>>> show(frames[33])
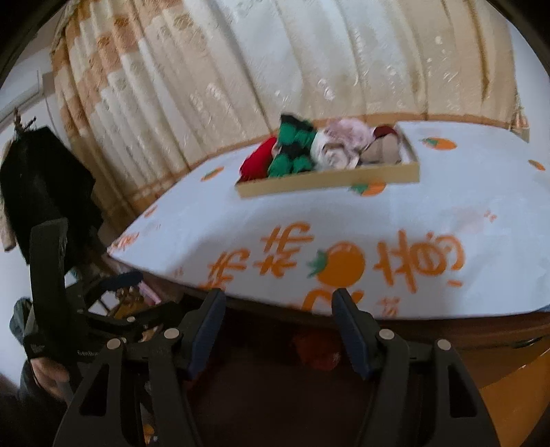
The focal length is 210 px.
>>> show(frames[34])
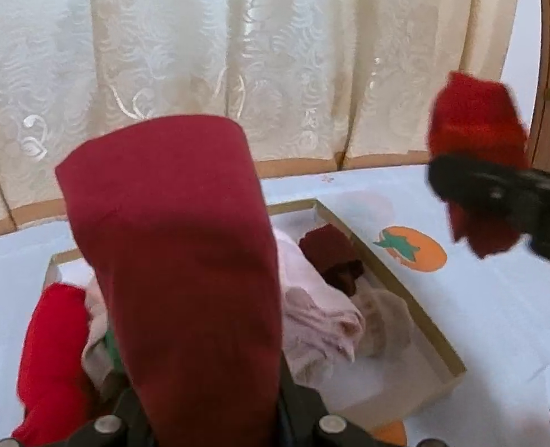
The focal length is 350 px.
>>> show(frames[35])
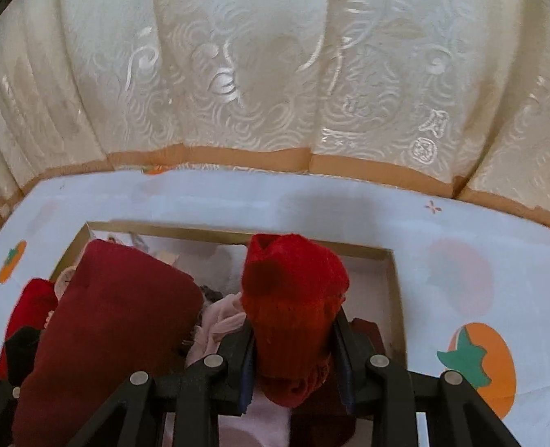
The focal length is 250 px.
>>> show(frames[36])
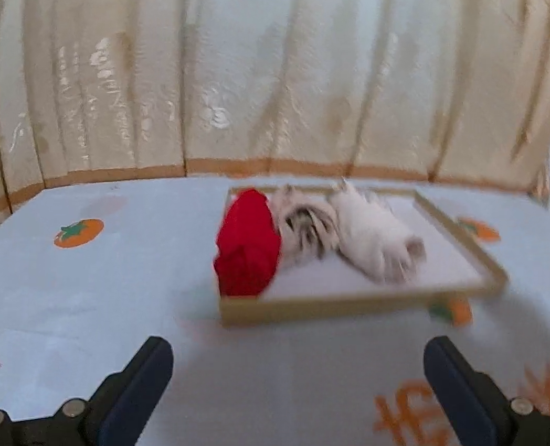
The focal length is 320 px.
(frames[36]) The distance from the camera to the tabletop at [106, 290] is 30 cm.
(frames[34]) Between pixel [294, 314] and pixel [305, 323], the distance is 1 cm.
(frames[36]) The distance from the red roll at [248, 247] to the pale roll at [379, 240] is 13 cm.
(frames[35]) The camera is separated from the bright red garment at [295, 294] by 8 cm.
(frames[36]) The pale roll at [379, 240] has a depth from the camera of 30 cm.
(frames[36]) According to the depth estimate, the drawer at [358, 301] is 27 cm from the camera.
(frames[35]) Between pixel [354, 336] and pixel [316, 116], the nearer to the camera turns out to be pixel [354, 336].
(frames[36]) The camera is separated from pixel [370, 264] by 31 cm.
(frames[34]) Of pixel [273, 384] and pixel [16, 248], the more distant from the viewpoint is pixel [16, 248].
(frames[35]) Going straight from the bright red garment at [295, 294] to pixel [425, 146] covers 22 cm.
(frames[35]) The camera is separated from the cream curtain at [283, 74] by 21 cm.
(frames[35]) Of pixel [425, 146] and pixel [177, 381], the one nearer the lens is pixel [177, 381].
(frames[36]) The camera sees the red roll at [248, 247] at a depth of 27 cm.
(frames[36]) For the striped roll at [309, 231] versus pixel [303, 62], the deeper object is pixel [303, 62].
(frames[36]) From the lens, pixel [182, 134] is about 57 cm away.
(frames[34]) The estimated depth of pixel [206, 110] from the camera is 43 cm.
